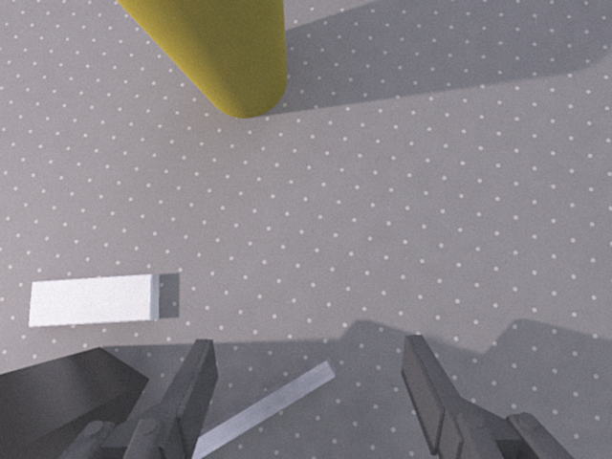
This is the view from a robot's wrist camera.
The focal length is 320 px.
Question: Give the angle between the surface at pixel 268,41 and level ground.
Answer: About 84 deg.

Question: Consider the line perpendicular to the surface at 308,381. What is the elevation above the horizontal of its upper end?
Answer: About 90 deg.

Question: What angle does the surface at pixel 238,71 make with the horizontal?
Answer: About 84 deg.

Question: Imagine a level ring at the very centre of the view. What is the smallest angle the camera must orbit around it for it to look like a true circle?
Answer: About 10 deg.

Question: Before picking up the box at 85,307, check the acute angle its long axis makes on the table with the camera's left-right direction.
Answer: About 3 deg.

